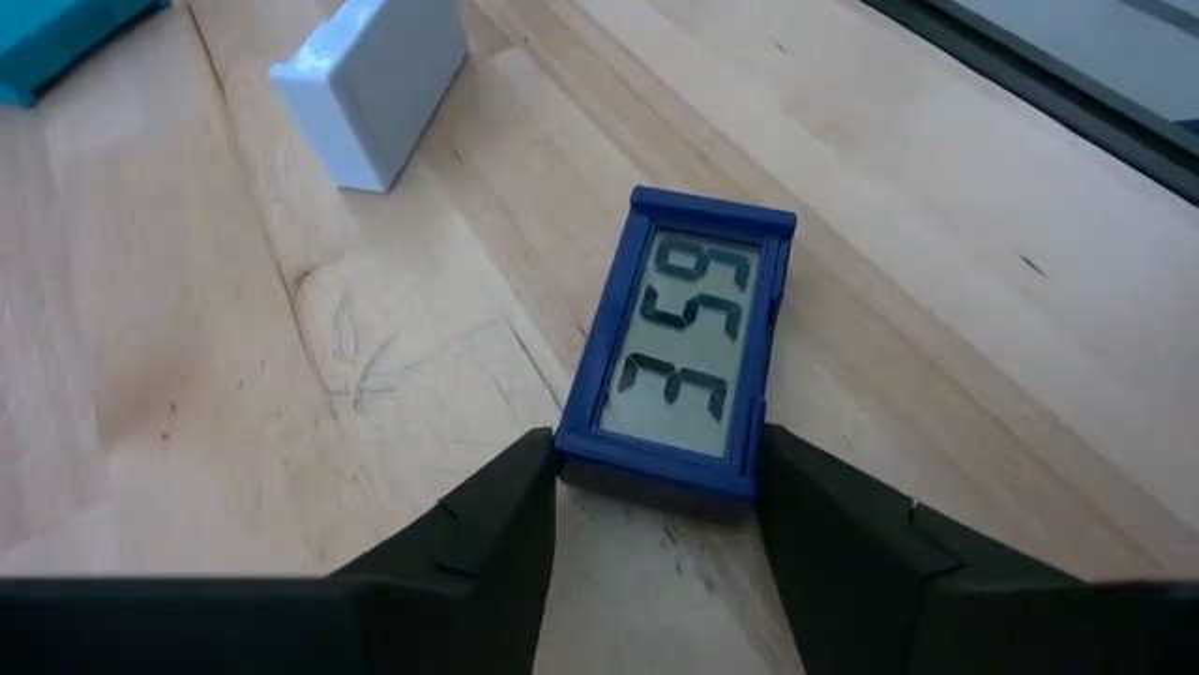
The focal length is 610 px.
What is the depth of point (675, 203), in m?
0.121
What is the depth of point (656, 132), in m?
0.161
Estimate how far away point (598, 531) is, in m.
0.109
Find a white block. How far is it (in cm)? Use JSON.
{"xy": [371, 85], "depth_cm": 14.2}
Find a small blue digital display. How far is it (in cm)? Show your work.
Location: (684, 347)
Edges: (648, 504), (705, 198)
Apparent span = √((705 − 648)² + (504 − 198)²) = 311 px
Physical span ≈ 6.0 cm
Depth = focal length × physical span / apparent span = 610 × 6.0 / 311 = 11.8 cm
